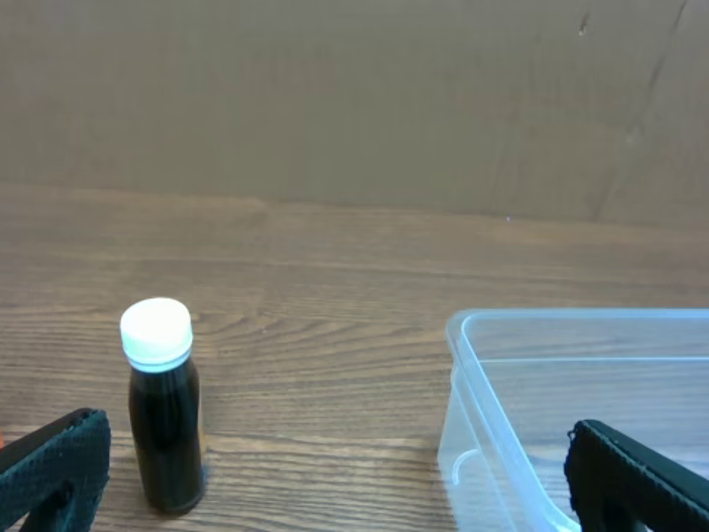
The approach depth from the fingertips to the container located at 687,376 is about 0.17 metres.
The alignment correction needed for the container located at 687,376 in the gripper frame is 0.22 metres right and 0.12 metres down.
